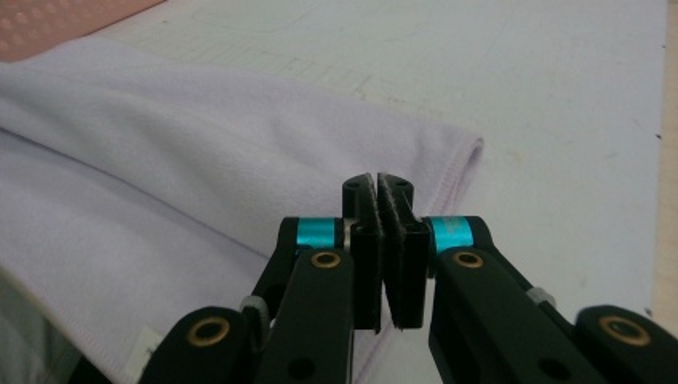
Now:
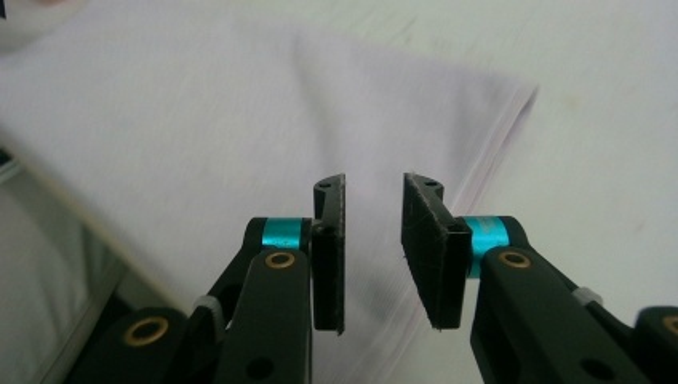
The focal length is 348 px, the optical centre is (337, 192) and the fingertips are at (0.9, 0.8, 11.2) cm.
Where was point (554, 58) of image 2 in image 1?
[498, 111]
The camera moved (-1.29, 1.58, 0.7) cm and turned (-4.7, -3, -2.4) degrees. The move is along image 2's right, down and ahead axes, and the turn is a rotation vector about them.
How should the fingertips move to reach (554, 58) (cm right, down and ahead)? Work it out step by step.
Match in image 1: (498, 111)
Lens distortion: small
With the camera's turn undone = (498, 111) rotated by (4.7, 3, 2.4) degrees = (529, 85)
Disparity in y = 85 - 58 = 27 px
Pixels from centre = 85 - 192 = -107 px
Depth = (focal length * move down - pixels from centre * move ahead) / disparity = (348 * 1.58 - (-107) * 0.7) / 27 = (549.84 - (-74.9)) / 27 = 624.74 / 27 = 23.1 cm
Right of the camera = (x - centre x) * depth / focal length = (554 - 337) * 23.1 / 348 = 14.4 cm
Down from the camera = (y - centre y) * depth / focal length = (58 - 192) * 23.1 / 348 = -8.9 cm
Offset = (right, down, depth) - fingertips = (14.4, -8.9, 23.1) - (0.9, 0.8, 11.2) = (13.5, -9.7, 11.9) cm
Between the fingers? no
